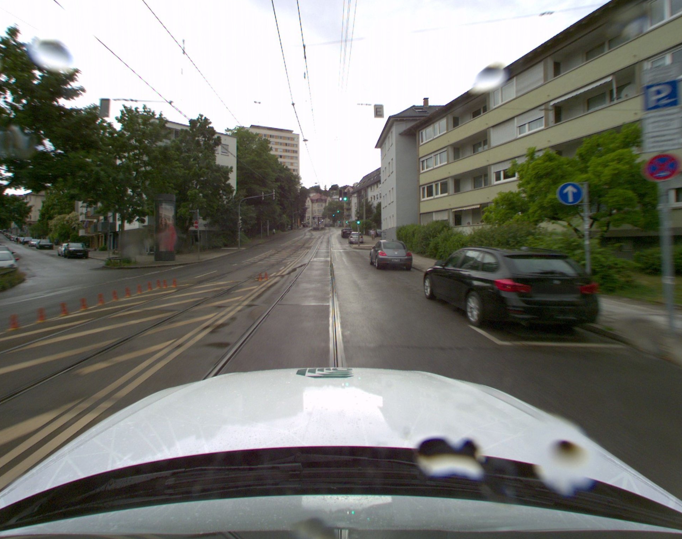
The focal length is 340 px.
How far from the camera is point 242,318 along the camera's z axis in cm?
678

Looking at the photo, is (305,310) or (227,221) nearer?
(305,310)

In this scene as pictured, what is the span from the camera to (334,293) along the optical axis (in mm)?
9697

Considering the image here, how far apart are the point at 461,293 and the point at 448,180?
25474 mm

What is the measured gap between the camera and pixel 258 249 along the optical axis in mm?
35222

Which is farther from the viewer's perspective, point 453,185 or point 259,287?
point 453,185

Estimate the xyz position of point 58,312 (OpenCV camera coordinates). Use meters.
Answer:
(-6.57, 0.99, 7.67)

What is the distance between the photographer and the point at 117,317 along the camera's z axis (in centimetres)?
691

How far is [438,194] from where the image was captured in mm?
31686

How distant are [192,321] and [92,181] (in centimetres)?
1942

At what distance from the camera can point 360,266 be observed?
18626 millimetres

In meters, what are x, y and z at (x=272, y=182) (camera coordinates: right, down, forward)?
(-11.61, -14.51, 56.18)

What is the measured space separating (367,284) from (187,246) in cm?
2909

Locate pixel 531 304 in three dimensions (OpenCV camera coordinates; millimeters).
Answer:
(2942, 508, 5609)

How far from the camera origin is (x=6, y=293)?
11279 millimetres

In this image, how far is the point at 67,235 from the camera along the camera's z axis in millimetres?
66720

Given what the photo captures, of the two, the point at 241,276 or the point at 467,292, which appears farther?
the point at 241,276

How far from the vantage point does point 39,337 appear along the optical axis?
18.1ft

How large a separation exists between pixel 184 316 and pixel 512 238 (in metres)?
11.4

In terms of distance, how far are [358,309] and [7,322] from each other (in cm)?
728

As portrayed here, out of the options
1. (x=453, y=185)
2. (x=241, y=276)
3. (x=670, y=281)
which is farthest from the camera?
(x=453, y=185)

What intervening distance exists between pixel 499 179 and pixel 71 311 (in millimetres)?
26436

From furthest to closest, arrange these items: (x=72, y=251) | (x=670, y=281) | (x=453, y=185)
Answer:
(x=72, y=251)
(x=453, y=185)
(x=670, y=281)
